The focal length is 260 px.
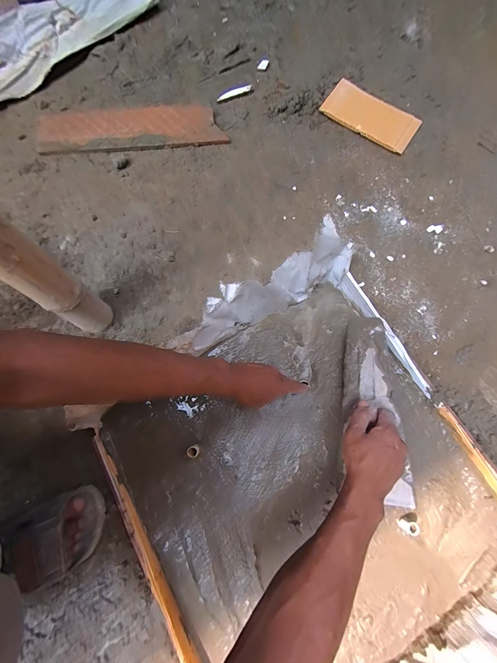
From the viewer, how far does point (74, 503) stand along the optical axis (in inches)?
16.70

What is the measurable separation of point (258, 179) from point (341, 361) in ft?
1.413

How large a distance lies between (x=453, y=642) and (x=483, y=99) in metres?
1.052

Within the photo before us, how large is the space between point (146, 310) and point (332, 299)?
14.72 inches

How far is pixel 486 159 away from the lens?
59.5 centimetres

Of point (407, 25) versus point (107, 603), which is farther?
point (407, 25)

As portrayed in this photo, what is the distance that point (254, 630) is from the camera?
0.828ft

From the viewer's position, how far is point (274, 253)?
554mm

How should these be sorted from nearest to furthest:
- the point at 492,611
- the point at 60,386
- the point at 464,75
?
the point at 60,386 < the point at 492,611 < the point at 464,75

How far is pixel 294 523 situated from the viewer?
1.447 ft

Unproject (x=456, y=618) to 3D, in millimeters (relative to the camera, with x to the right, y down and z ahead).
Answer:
(313, 431, 395)

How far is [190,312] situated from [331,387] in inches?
12.08

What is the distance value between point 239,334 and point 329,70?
711mm

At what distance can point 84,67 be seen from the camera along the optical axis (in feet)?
2.182

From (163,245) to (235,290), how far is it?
9.38 inches

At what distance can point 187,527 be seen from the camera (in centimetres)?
44.0

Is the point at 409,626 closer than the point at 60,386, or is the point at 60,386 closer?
the point at 60,386

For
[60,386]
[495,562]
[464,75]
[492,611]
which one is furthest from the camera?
[464,75]

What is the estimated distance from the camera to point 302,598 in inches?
9.99

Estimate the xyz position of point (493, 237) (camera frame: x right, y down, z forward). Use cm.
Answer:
(50.8, -19.4, 54.5)

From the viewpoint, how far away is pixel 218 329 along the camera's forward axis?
0.458 metres

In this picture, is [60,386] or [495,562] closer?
[60,386]

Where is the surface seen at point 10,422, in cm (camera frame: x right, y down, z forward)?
(-42.7, 16.3, 47.2)
